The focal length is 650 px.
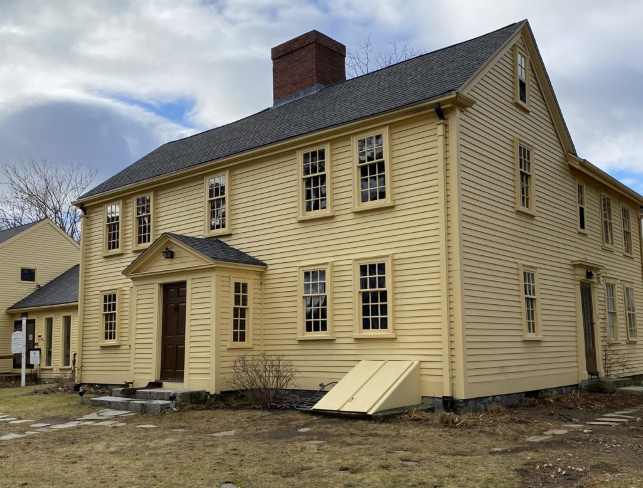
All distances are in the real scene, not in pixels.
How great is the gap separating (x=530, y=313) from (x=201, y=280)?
6993 millimetres

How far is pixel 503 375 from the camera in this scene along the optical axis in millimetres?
12320

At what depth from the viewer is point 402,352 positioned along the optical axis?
11.9 m

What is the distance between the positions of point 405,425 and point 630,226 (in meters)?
13.5

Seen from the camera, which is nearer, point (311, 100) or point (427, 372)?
point (427, 372)

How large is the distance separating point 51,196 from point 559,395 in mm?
36471

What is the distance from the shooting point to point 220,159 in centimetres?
1555

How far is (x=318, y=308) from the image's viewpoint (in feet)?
44.3

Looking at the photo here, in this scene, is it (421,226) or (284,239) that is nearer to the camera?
(421,226)

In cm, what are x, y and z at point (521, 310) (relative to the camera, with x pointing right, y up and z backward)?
(407, -135, -1324)

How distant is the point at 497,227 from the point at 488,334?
2215mm

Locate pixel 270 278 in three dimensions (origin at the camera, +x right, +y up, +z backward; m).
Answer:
(-1.13, -0.78, -14.48)

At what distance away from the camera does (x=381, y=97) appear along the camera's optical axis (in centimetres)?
1391

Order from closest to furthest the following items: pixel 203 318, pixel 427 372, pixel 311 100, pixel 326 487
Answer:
pixel 326 487, pixel 427 372, pixel 203 318, pixel 311 100

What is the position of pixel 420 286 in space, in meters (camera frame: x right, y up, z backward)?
(1.80, -0.77, -11.84)

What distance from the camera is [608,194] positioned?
735 inches

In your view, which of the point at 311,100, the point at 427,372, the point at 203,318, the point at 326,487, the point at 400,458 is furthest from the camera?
the point at 311,100

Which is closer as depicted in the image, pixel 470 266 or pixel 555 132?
pixel 470 266

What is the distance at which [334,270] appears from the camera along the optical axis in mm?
13281

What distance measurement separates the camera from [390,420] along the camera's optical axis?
10.4 m

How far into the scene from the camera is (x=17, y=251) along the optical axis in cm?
2908

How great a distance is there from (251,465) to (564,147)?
12.3 meters

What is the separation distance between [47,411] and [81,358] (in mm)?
5357
